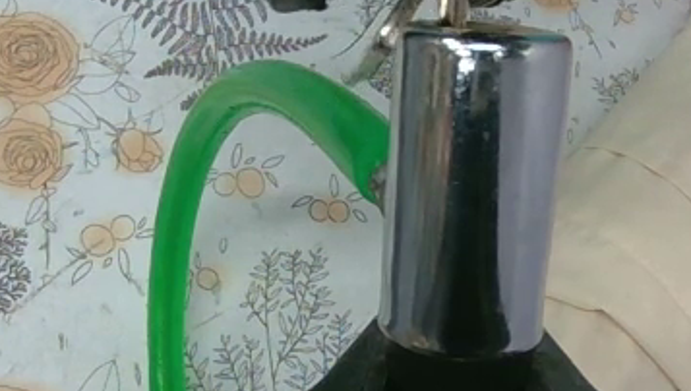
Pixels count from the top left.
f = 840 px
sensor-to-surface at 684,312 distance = 0.29 metres
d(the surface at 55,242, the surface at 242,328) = 0.07 metres
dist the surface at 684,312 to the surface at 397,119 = 0.23 metres
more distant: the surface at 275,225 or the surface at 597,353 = The surface at 275,225
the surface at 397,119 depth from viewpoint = 0.10 metres
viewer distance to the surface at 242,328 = 0.32 metres
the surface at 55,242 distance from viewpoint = 0.32 metres
